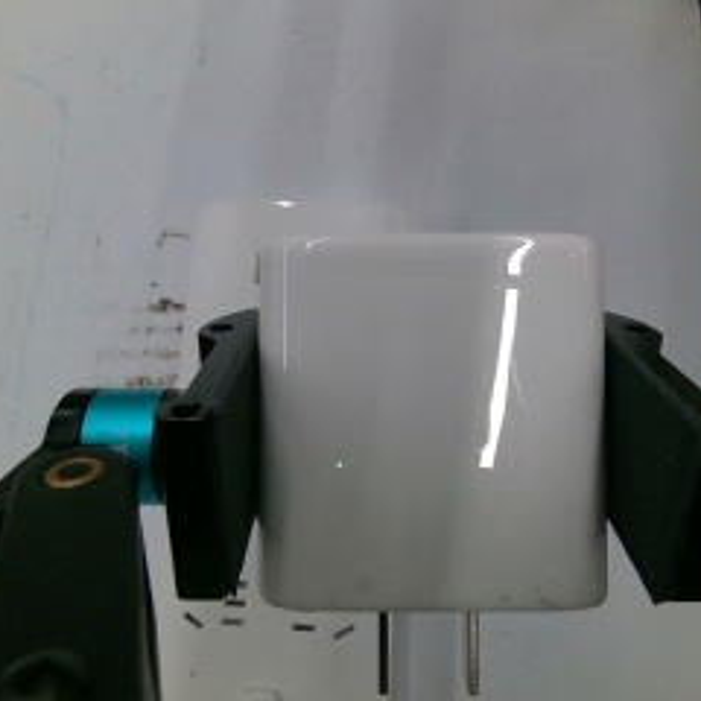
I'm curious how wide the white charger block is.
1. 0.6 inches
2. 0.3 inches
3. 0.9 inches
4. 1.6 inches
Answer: 4.
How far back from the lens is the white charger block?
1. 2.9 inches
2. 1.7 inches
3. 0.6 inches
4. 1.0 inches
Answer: 1.
